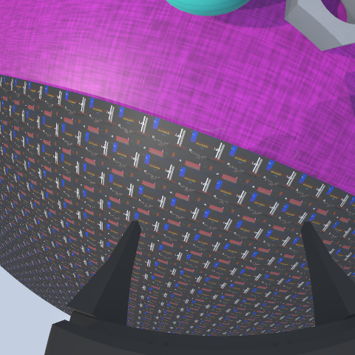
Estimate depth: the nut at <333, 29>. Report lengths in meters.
0.04

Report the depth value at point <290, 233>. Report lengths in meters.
1.17

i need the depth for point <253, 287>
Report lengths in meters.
1.48

